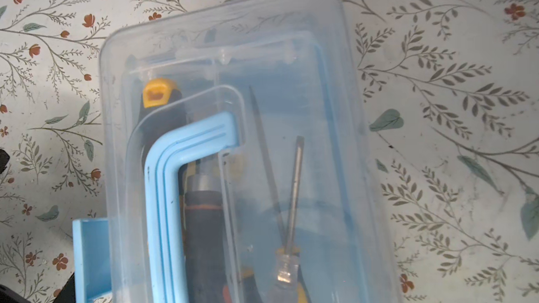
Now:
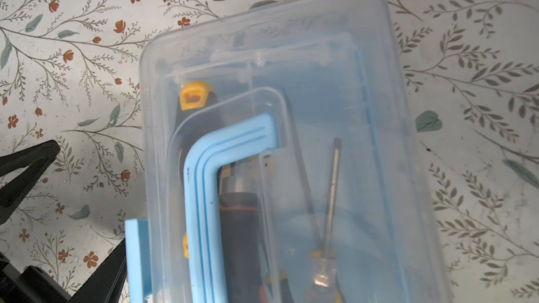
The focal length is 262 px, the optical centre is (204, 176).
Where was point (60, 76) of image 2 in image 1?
[25, 71]
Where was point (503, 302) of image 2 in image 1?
[457, 290]
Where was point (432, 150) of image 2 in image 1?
[394, 147]
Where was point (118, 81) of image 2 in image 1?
[87, 77]
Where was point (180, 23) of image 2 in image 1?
[151, 18]
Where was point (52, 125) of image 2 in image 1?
[18, 122]
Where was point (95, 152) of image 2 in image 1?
[63, 151]
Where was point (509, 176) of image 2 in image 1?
[463, 171]
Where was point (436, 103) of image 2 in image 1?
[398, 102]
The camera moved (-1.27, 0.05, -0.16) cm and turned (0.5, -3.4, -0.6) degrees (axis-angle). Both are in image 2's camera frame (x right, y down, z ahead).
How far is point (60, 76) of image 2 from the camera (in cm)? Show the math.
Same point in image 1: (25, 71)
Lens distortion: small, but non-square pixels can throw off triangulation
Estimated depth ≈ 32.5 cm
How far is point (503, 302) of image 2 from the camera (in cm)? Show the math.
Same point in image 1: (457, 290)
Lens distortion: small, but non-square pixels can throw off triangulation
Estimated depth ≈ 20.5 cm
